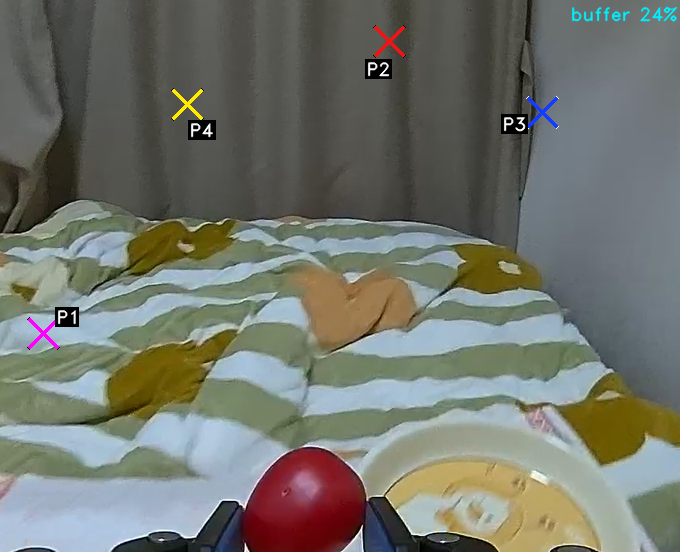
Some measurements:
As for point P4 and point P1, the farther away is point P4.
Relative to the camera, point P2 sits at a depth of 136.1 centimetres.
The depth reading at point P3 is 133.5 centimetres.
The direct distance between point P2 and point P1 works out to 100.9 centimetres.
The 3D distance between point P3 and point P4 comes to 83.1 centimetres.
